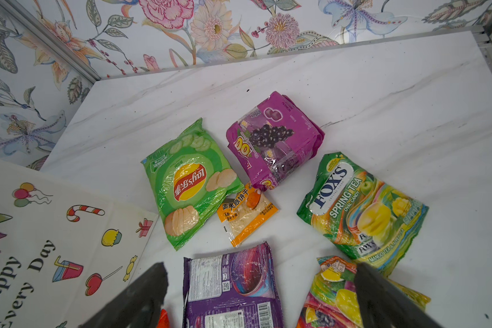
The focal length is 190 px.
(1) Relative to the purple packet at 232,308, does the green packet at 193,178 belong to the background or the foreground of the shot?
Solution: the background
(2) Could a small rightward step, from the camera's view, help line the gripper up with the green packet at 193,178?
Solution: no
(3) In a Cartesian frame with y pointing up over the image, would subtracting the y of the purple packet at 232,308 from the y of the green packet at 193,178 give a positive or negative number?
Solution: positive
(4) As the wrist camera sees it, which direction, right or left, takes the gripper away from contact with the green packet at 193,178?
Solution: right
